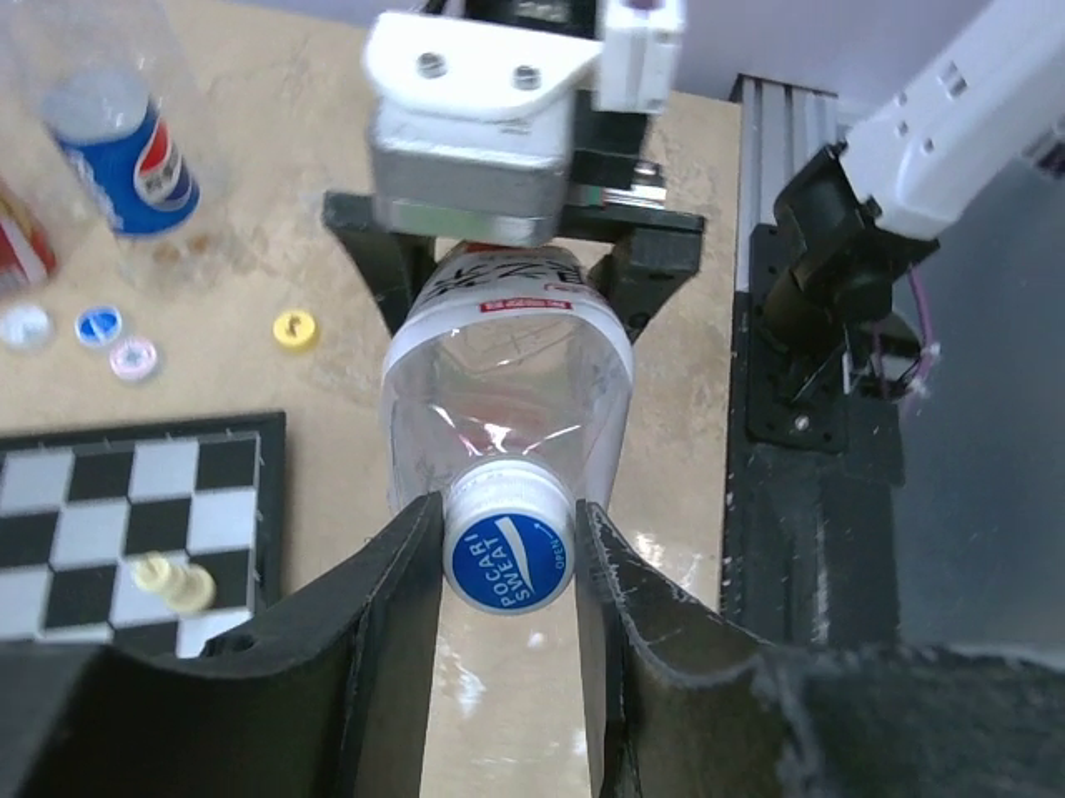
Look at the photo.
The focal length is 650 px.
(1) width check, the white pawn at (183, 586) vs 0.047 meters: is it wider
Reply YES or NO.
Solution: NO
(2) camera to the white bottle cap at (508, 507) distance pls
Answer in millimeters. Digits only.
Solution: 137
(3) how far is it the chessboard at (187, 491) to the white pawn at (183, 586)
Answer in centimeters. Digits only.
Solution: 6.7
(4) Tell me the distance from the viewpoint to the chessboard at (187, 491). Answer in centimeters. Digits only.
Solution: 38.1
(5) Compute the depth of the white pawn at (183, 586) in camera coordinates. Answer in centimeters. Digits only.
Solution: 33.6
